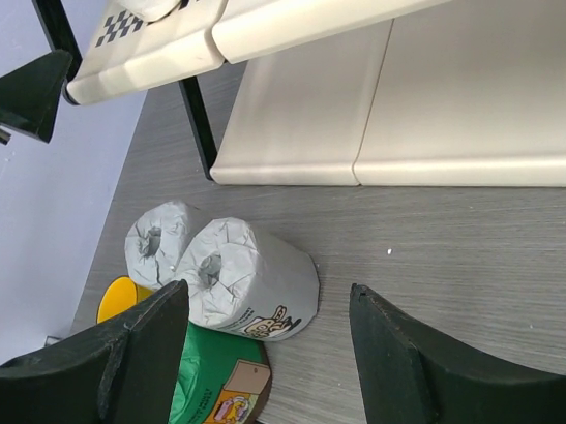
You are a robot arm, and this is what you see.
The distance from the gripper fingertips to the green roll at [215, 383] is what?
24.0 cm
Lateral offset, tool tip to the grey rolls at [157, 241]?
12.5 cm to the left
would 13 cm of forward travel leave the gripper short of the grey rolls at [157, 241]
yes
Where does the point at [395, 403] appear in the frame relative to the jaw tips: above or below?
below
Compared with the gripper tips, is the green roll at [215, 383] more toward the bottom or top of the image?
bottom
